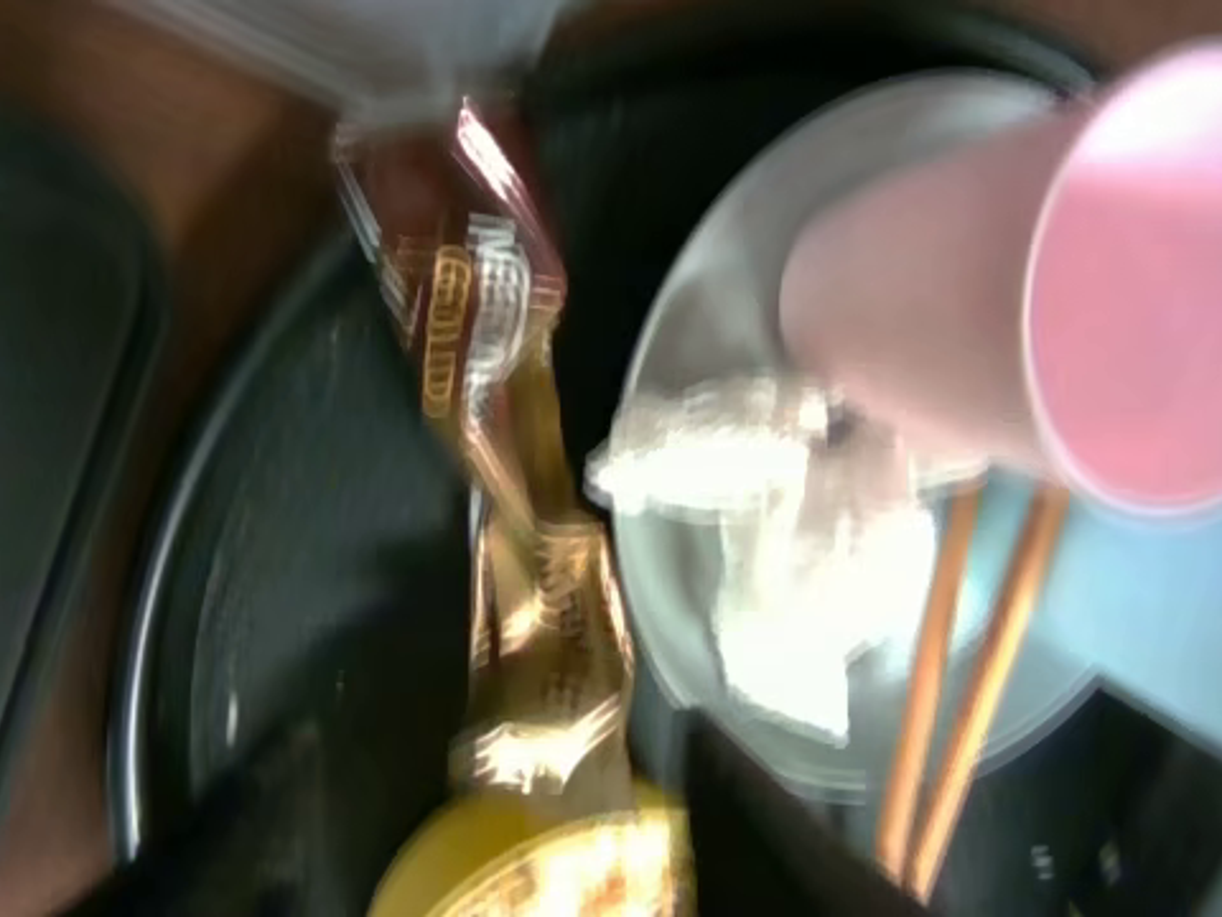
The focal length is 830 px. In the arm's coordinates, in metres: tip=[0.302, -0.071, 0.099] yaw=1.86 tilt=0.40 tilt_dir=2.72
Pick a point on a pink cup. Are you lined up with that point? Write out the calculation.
Pink cup: pixel (1106, 258)
Going straight down, the gripper lands at: (373, 530)
Error right in the image ≈ 0.138 m
Error up in the image ≈ 0.064 m
Image right, in the arm's axes = (cos(yaw), sin(yaw)) = (cos(1.86), sin(1.86)) = (-0.285, 0.958)
Image up, in the arm's axes = (-sin(yaw), cos(yaw)) = (-0.958, -0.285)
Move = error right * image right + error up * image up = 0.138 * (-0.285, 0.958) + 0.064 * (-0.958, -0.285) = (-0.101, 0.114) m
Goal = tip + move = (0.302, -0.071) + (-0.101, 0.114) = (0.201, 0.043) m
Length of the move = sqrt((-0.101)^2 + 0.114^2) = 0.152 m
Lined up (within 0.02 m)? 0.152 >= 0.02, so no
